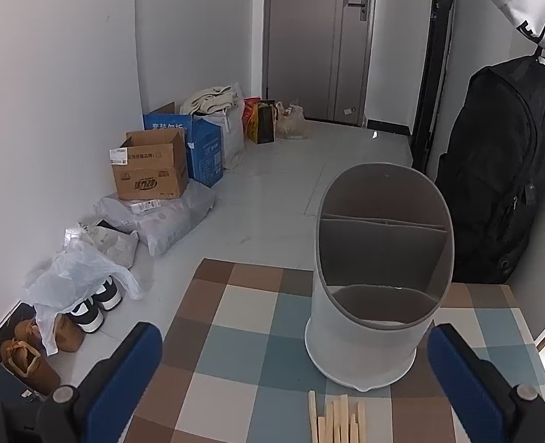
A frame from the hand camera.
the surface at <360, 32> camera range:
199.1 centimeters
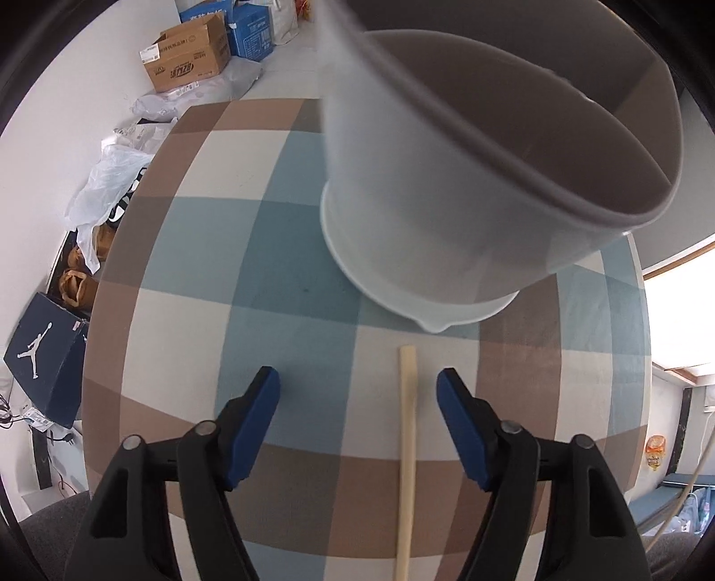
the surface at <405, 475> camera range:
11.1 centimeters
